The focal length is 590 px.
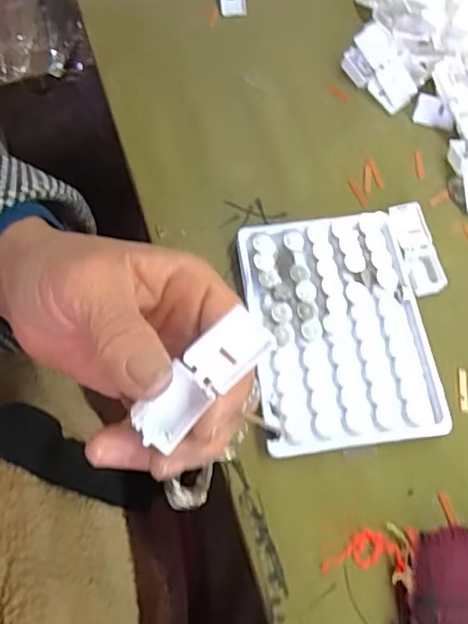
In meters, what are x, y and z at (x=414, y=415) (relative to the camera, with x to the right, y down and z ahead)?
(0.093, 0.051, 0.312)

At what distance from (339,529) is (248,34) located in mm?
342

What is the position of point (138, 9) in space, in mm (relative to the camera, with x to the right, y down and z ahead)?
(-77, -244, 441)

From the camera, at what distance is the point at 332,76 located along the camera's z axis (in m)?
0.403

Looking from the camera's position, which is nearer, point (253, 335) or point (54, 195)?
point (253, 335)

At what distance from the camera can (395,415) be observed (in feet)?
1.027

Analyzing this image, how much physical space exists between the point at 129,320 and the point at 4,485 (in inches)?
6.15

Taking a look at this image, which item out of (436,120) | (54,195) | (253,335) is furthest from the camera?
(436,120)

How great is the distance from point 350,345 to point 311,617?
127 mm

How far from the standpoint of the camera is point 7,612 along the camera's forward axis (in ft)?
0.995

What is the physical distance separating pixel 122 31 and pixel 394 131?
0.223 meters

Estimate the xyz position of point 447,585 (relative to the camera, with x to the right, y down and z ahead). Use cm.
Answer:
(9.4, 11.6, 27.6)

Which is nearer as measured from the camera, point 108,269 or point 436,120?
point 108,269

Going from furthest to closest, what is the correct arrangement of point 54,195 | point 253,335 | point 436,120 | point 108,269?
point 436,120
point 54,195
point 108,269
point 253,335

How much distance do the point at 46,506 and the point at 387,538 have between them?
7.23 inches

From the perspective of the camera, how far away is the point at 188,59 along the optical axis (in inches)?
16.28

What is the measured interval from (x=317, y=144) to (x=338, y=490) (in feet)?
0.708

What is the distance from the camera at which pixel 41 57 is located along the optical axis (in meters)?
0.474

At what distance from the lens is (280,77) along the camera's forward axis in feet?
1.332

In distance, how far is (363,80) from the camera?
39.7 centimetres

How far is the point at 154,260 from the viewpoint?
0.242 metres

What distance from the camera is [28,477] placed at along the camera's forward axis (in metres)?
0.337

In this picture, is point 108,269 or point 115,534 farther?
point 115,534
